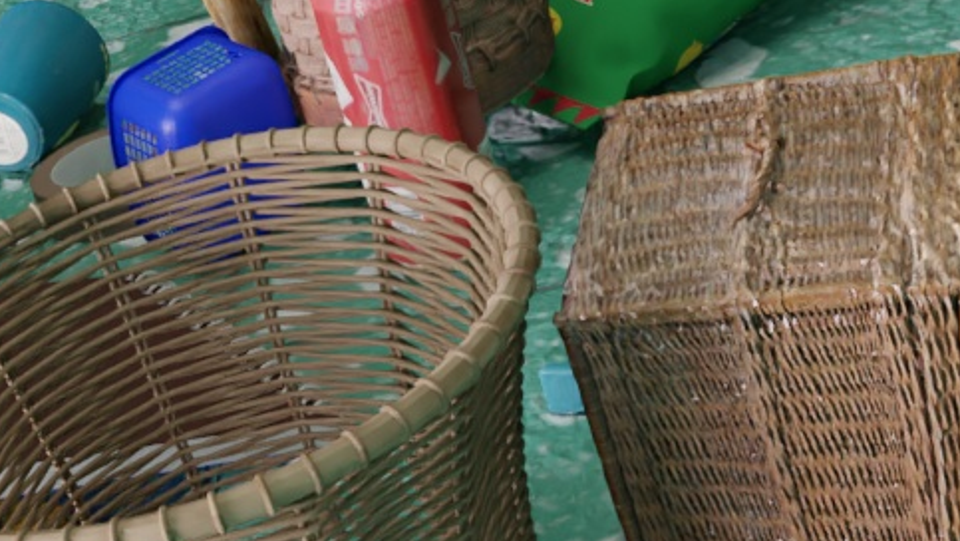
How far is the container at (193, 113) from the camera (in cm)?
99.5
